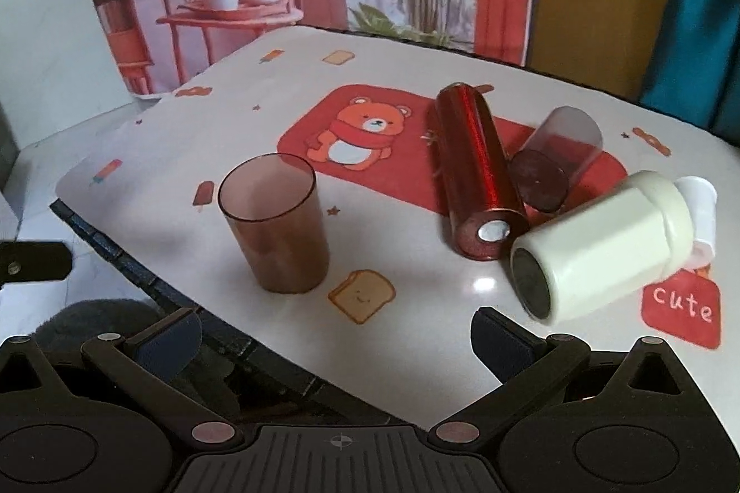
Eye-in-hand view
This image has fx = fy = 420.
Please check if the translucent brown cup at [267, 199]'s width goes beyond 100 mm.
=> nope
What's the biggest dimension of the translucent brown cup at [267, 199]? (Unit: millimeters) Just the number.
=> 103
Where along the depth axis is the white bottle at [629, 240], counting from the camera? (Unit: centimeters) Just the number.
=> 22.5
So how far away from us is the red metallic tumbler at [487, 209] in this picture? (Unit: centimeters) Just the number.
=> 28.0
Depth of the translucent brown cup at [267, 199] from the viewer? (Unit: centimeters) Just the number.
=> 29.8
